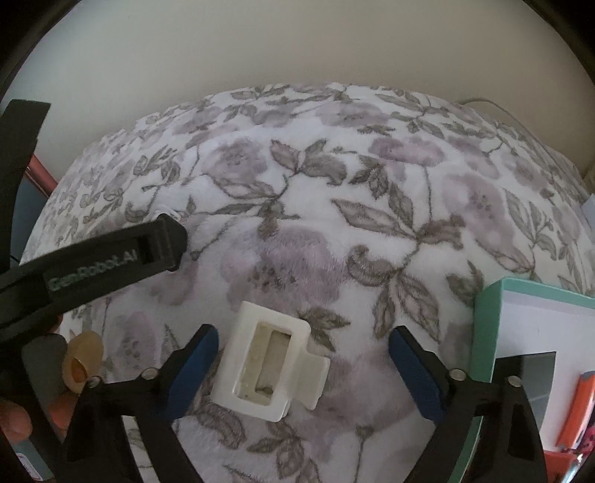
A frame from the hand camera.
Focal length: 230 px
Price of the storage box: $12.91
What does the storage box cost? $12.91
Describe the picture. A hand-held gripper with two dark jaws is over a small white plastic piece on a floral blanket, with an open green-edged box at the right.
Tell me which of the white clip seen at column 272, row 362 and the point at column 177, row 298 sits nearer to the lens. white clip seen at column 272, row 362
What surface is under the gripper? A fuzzy floral blanket
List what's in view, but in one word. Assorted
